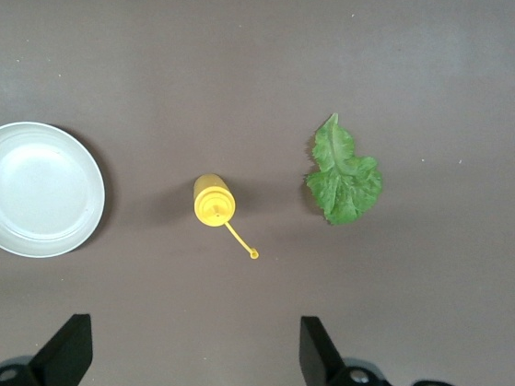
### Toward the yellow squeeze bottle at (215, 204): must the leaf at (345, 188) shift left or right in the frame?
left

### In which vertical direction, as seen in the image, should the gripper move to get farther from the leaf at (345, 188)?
down

